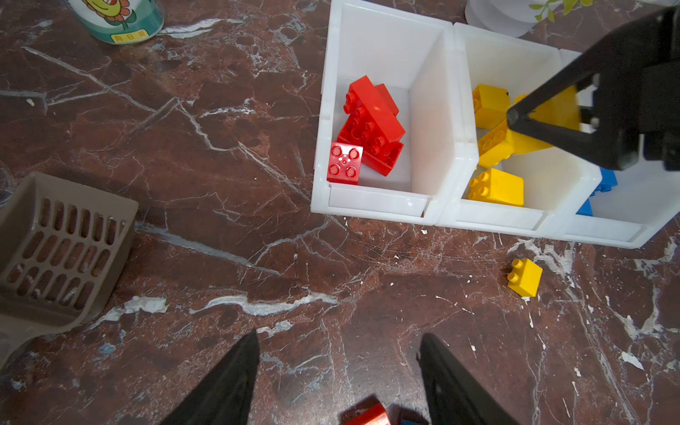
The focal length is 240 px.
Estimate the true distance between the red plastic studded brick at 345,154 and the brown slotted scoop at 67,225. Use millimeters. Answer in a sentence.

The straight-line distance between the red plastic studded brick at 345,154 and the brown slotted scoop at 67,225 is 243 millimeters.

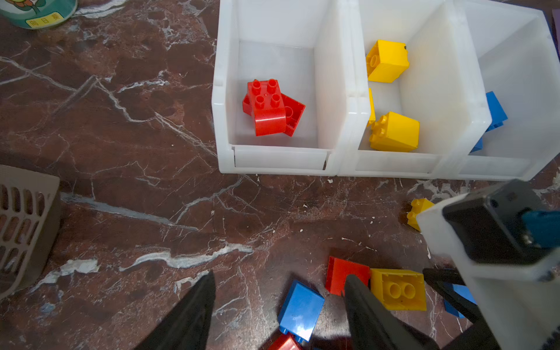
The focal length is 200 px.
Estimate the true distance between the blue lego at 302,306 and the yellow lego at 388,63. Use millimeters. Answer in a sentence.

The straight-line distance between the blue lego at 302,306 and the yellow lego at 388,63 is 275 millimeters.

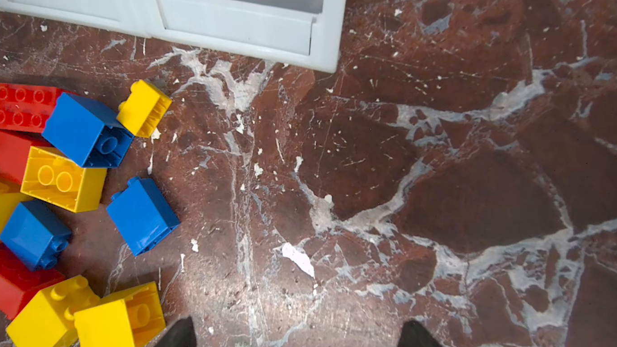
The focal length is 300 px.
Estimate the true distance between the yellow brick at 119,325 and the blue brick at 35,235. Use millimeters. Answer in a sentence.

The straight-line distance between the yellow brick at 119,325 and the blue brick at 35,235 is 99 millimeters.

